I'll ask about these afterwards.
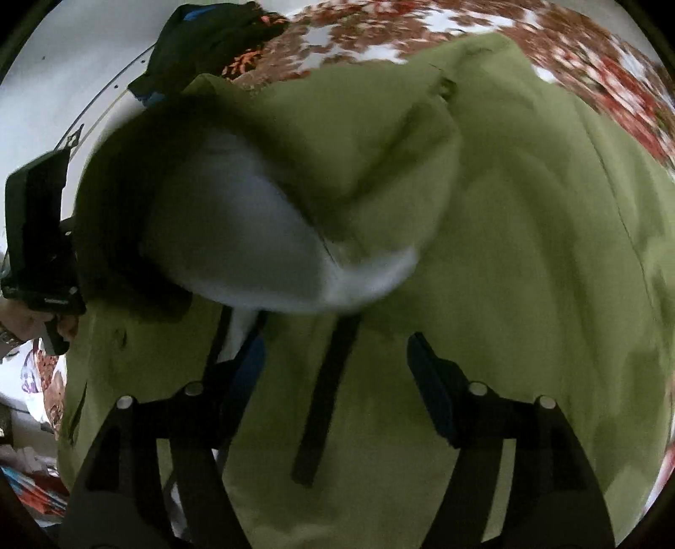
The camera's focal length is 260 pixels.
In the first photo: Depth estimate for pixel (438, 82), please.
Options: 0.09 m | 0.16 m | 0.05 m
0.16 m
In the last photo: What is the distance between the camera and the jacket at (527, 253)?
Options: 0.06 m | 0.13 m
0.13 m
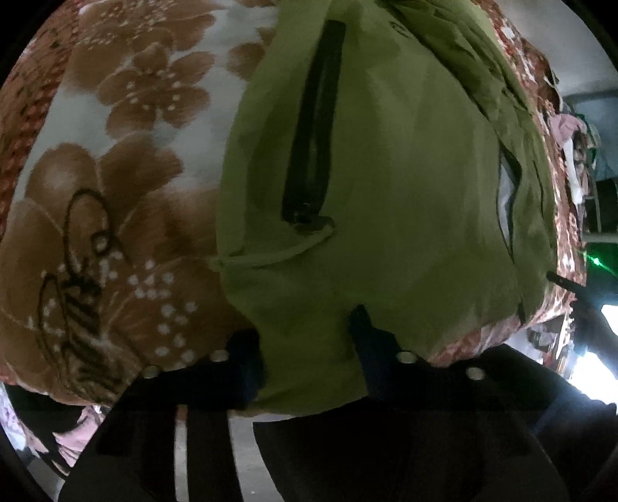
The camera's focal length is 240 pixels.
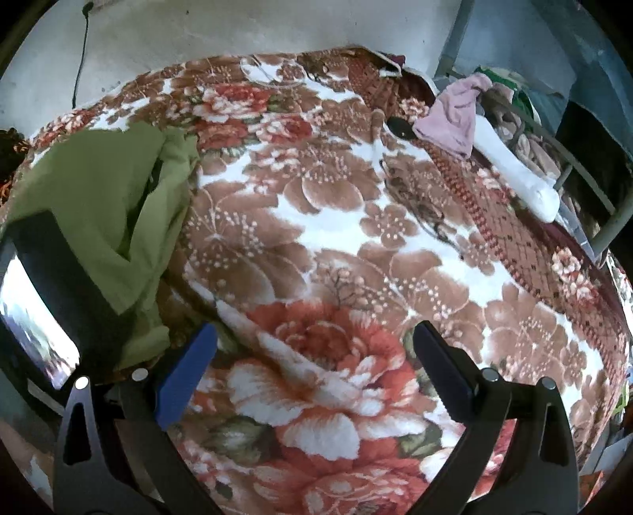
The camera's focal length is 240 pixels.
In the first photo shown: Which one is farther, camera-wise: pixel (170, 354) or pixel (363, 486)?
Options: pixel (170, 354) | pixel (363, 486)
pixel (170, 354)
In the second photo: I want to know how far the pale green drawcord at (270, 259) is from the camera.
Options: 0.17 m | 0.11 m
0.11 m
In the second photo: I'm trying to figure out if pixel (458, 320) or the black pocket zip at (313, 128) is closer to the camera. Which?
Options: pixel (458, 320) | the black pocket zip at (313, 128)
the black pocket zip at (313, 128)
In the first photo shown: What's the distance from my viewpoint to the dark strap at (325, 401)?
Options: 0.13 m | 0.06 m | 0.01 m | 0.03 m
0.13 m
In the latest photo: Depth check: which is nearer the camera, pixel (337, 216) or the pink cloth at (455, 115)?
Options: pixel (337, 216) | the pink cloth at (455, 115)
pixel (337, 216)
